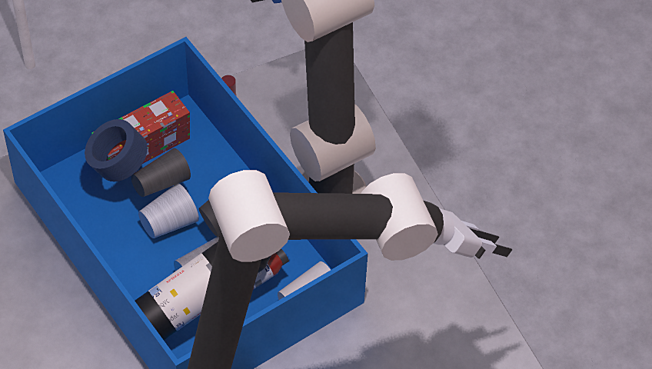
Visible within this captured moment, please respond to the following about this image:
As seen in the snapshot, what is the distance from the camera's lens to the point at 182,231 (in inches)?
127.94

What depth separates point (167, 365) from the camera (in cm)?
294.4

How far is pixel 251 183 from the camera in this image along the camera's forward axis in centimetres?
244.0

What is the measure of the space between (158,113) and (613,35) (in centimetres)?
182.5

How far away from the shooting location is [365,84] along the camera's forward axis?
3465mm

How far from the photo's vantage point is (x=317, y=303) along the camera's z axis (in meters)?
3.052

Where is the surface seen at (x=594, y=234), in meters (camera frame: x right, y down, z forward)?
(0.680, 0.125, 4.336)

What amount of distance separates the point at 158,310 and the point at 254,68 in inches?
26.72

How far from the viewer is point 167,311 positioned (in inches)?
118.17

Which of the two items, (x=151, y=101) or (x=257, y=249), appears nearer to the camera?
(x=257, y=249)

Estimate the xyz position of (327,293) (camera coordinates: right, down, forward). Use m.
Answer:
(0.003, 0.193, 3.049)

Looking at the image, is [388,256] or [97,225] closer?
[388,256]

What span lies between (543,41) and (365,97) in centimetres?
136.7

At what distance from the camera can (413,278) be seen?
10.510ft

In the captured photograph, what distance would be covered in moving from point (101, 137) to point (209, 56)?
1461 mm

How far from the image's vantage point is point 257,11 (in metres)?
4.732

